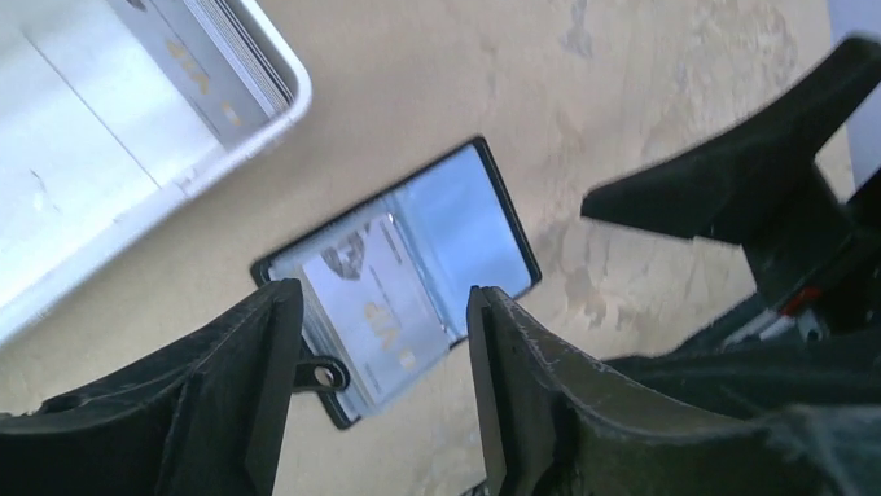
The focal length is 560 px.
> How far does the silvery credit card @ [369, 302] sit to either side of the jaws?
15 millimetres left.
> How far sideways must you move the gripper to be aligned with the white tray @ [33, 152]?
149 millimetres left.
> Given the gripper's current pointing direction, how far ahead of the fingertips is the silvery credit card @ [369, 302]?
Approx. 72 millimetres.
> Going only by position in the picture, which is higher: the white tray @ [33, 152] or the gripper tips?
The white tray @ [33, 152].
